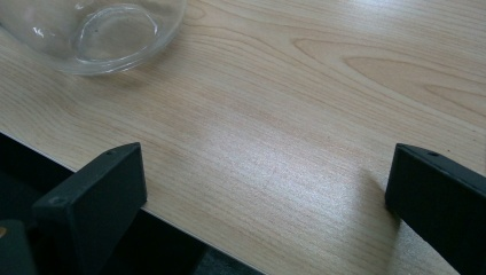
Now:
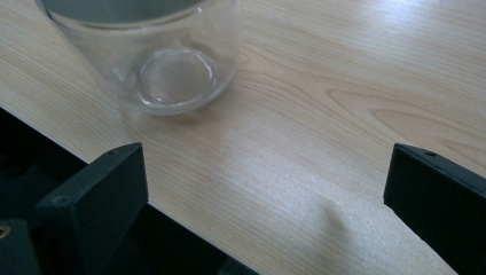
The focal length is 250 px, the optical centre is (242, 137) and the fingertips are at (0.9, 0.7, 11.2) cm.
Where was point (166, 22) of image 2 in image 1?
out of view
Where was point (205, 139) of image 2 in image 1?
[152, 101]
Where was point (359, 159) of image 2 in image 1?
[330, 111]
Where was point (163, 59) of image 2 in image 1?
[104, 19]
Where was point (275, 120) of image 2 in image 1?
[233, 76]
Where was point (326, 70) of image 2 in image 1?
[291, 19]
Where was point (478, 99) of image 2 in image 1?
[461, 39]
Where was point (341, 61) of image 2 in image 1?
[307, 8]
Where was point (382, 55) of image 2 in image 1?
[353, 0]
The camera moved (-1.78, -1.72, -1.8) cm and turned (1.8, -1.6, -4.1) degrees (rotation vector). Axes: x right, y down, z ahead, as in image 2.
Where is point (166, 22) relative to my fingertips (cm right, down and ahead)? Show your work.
Same point in image 1: out of view, so can't triangulate
Depth ≈ 14.0 cm
Right of the camera = (x - centre x) · depth / focal length = (166 - 242) · 14.0 / 250 = -4.3 cm
Down from the camera = (y - centre y) · depth / focal length = (22 - 137) · 14.0 / 250 = -6.4 cm
From the fingertips = (right, down, depth) - fingertips = (-4.3, -6.4, 14.0) - (0.9, 0.7, 11.2) = (-5.2, -7.1, 2.8) cm
If I closed now, would that point be between the fingertips? no
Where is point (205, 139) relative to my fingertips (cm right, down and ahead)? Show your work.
Same point in image 1: (152, 101)
Lens distortion: small
Corrected for the turn = (152, 101) rotated by (-1.8, 1.6, 4.1) degrees = (163, 103)
Disparity in x = 163 - 205 = -42 px
Pixels from centre = 163 - 242 = -79 px
Depth = (focal length · move right - pixels from centre · move ahead) / disparity = (250 · (-1.78) - (-79) · (-1.8)) / (-42) = (-445 - 142.2) / (-42) = -587.2 / (-42) = 14.0 cm
Right of the camera = (x - centre x) · depth / focal length = (205 - 242) · 14.0 / 250 = -2.1 cm
Down from the camera = (y - centre y) · depth / focal length = (139 - 137) · 14.0 / 250 = 0.1 cm
From the fingertips = (right, down, depth) - fingertips = (-2.1, 0.1, 14.0) - (0.9, 0.7, 11.2) = (-3.0, -0.6, 2.8) cm
If I closed now, would that point be between the fingertips? no
